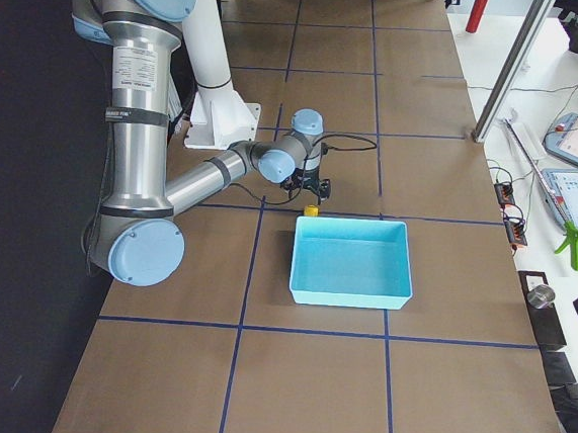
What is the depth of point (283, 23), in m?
1.953
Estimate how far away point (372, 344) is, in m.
0.997
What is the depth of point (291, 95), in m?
1.611
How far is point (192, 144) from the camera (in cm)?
142.2
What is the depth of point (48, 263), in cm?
94.5
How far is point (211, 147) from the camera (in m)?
1.413
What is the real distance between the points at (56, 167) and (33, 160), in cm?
8.5
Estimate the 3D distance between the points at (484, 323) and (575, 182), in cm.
78.9
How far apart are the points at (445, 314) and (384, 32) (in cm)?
149.0
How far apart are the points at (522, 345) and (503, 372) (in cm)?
9.7
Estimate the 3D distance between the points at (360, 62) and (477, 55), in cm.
68.7
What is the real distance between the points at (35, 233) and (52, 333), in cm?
29.3
